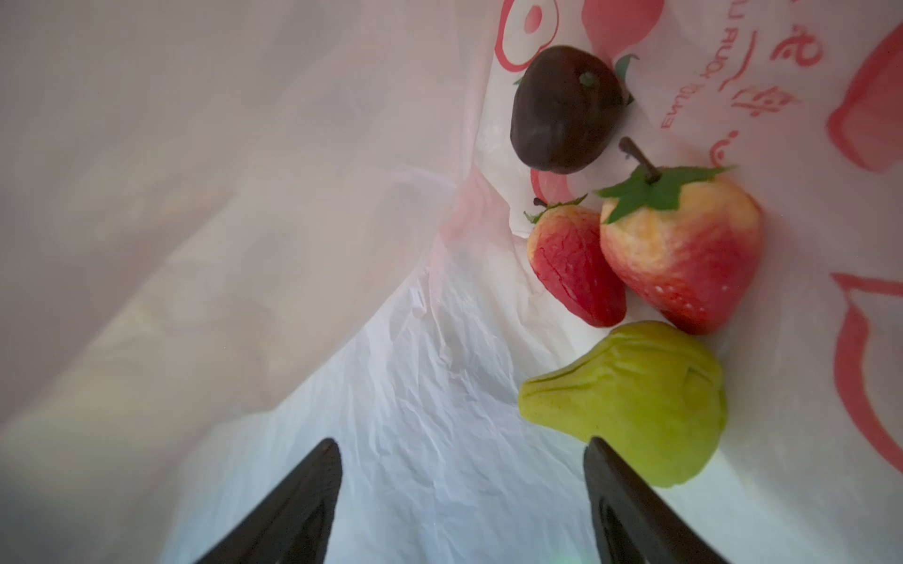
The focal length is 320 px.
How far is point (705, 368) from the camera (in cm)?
11.8
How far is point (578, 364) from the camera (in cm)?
14.4
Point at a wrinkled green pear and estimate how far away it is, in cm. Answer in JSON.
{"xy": [635, 400], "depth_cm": 12.0}
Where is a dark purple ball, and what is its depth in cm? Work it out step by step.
Pixel: (567, 107)
Edge pixels: (518, 84), (610, 141)
Apparent size = √((610 - 518)² + (141 - 84)²) = 108 px
Actual size ≈ 6.0 cm
Distance = focal length · actual size / apparent size = 320 · 6.0 / 108 = 17.8 cm
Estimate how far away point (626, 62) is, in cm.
16.0
